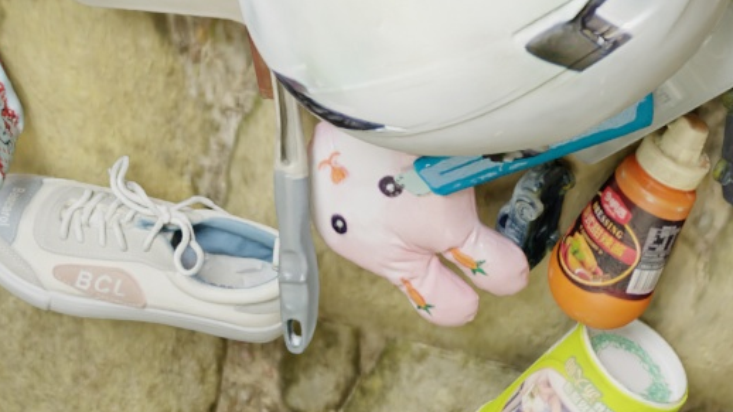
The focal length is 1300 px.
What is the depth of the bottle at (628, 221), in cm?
78.1
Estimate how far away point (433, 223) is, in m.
0.778
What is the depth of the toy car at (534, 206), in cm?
81.1
